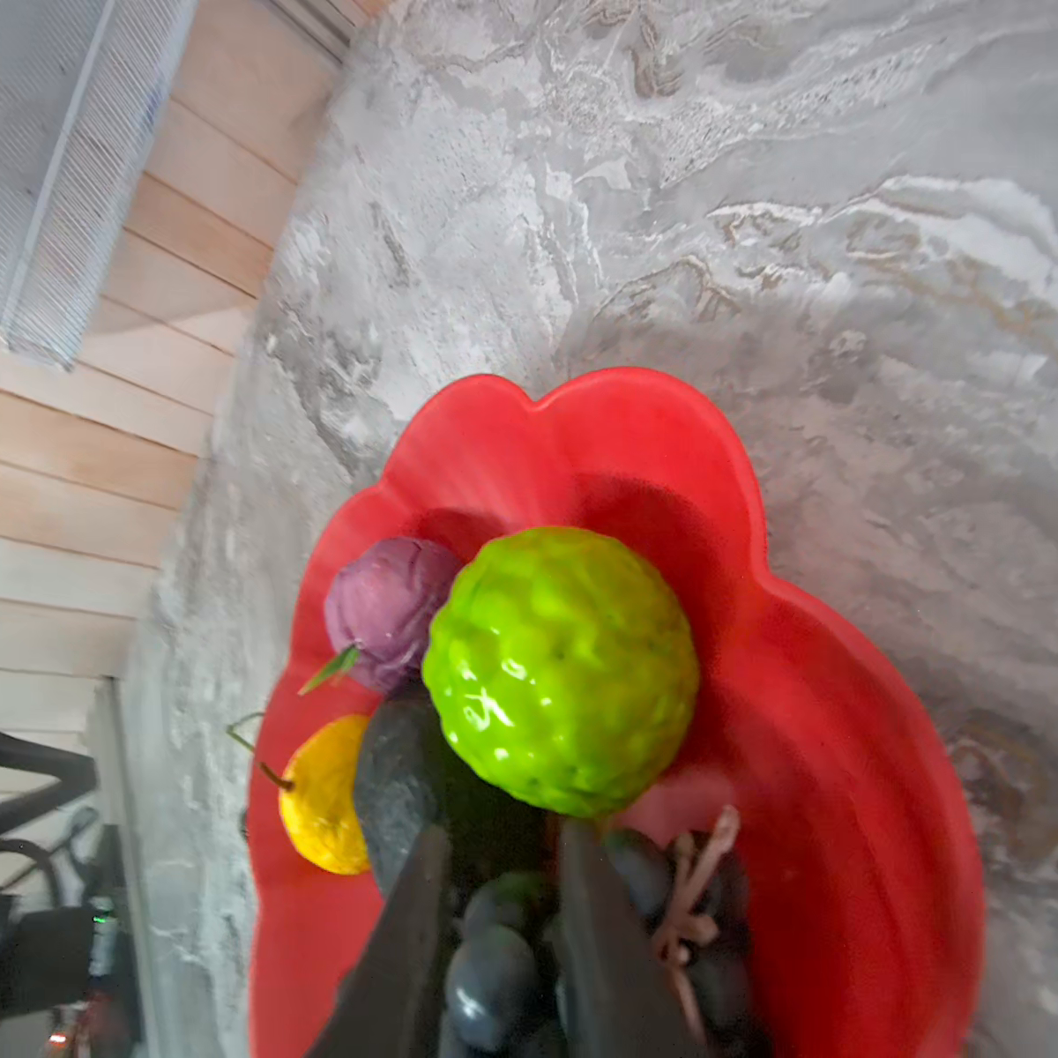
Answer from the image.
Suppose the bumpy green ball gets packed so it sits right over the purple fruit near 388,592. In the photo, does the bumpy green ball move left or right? left
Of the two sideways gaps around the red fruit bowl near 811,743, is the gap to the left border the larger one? yes
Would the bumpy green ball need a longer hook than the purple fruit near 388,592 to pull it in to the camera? no
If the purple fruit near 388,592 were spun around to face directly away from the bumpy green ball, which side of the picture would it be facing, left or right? left
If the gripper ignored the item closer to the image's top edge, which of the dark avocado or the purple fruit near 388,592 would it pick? the dark avocado
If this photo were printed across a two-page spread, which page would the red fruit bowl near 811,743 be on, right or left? right
